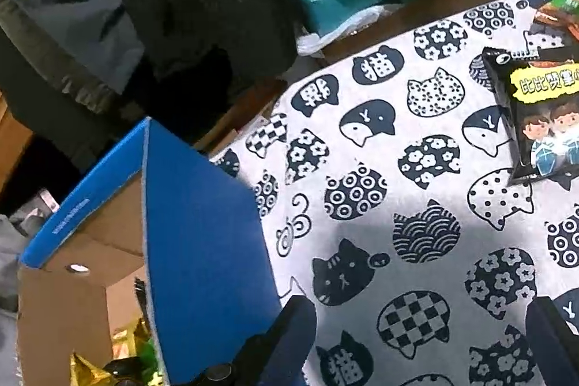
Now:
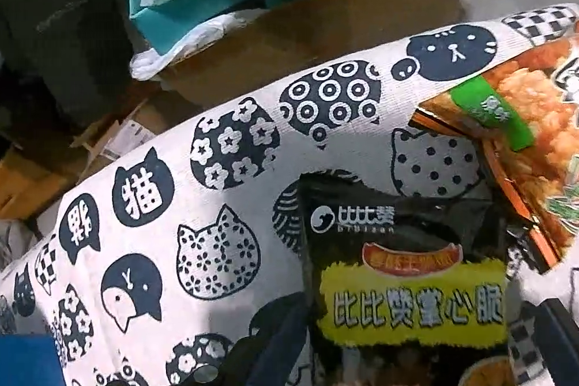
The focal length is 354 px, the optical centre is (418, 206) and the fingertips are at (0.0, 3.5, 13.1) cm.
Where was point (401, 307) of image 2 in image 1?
[554, 80]
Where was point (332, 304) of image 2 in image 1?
[519, 85]
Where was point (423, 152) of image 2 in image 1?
[540, 40]
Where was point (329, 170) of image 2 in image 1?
[497, 48]
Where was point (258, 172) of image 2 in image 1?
[458, 50]
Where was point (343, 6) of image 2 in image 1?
[449, 4]
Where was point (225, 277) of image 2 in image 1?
[442, 103]
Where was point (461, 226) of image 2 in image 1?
[571, 53]
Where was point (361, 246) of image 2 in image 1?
[527, 62]
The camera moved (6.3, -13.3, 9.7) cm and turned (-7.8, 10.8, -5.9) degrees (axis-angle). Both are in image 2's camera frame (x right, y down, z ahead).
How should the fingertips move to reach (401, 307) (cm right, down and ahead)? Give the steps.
Same point in image 1: (554, 80)
Lens distortion: too large to triangulate
Depth by eye ≈ 10.9 cm
Right of the camera = (x − centre x) × depth / focal length = (401 − 418) × 10.9 / 354 = -0.5 cm
Down from the camera = (y − centre y) × depth / focal length = (307 − 206) × 10.9 / 354 = 3.1 cm
From the fingertips = (right, down, depth) − fingertips = (-0.5, 3.1, 10.9) − (0.0, 3.5, 13.1) = (-0.5, -0.4, -2.2) cm
Between the fingers? yes
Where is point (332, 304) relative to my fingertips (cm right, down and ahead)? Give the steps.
Same point in image 1: (519, 85)
Lens distortion: small
With the camera's turn undone = (519, 85) rotated by (7.8, -10.8, 5.9) degrees = (468, 42)
Parallax in y = 42 − 304 = -262 px
Pixels from centre = 42 − 206 = -164 px
Depth = (focal length × move down − pixels from centre × move ahead) / parallax = (354 × (-13.3) − (-164) × 9.7) / (-262) = (-4708.2 − (-1590.8)) / (-262) = -3117.4 / (-262) = 11.9 cm
Right of the camera ≈ -3.0 cm
Down from the camera ≈ 3.4 cm
From the fingertips = (right, down, depth) − fingertips = (-3.0, 3.4, 11.9) − (0.0, 3.5, 13.1) = (-3.0, -0.1, -1.2) cm
Between the fingers? maybe
